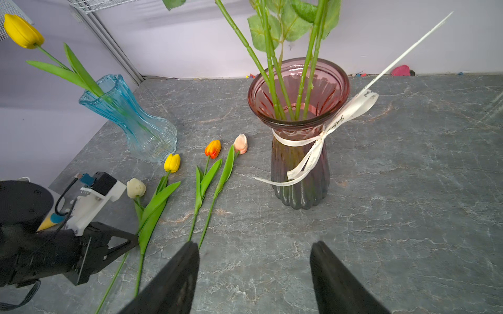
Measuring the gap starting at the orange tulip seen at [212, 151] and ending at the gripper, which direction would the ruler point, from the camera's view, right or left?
Right
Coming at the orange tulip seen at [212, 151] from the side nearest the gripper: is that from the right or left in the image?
Right
